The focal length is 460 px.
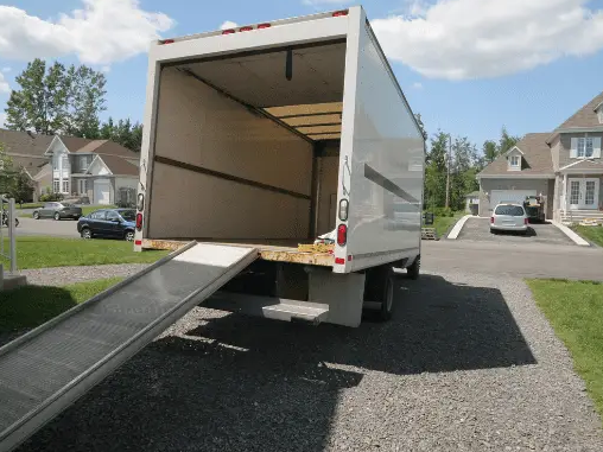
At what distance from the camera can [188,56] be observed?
4872mm

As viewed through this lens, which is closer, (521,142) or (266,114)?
(266,114)

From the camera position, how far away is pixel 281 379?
450 cm

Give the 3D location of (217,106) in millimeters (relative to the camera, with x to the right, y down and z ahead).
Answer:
(-1133, -1630, 6323)

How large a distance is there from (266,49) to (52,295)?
5.03 meters

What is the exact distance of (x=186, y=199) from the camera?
233 inches

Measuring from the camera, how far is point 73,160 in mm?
53754

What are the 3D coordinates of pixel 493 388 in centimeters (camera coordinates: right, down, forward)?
(184, 156, 442)

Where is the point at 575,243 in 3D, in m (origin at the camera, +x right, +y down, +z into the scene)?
(12.74, 0.82, 21.23)

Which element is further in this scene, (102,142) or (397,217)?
(102,142)

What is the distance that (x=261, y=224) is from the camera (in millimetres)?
8279

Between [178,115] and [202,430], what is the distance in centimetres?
355

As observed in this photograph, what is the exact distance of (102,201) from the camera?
49.4 m

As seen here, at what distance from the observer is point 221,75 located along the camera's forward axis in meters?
5.77

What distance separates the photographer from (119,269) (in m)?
10.3

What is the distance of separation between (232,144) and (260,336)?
277cm

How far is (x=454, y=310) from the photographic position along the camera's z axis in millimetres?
7810

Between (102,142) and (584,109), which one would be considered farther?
(102,142)

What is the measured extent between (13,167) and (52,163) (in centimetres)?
802

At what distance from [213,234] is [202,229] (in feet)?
1.14

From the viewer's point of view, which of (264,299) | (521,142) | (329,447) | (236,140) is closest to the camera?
(329,447)

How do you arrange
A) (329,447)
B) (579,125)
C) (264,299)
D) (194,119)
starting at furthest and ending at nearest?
(579,125) > (194,119) > (264,299) > (329,447)

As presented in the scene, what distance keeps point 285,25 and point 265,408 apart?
344cm
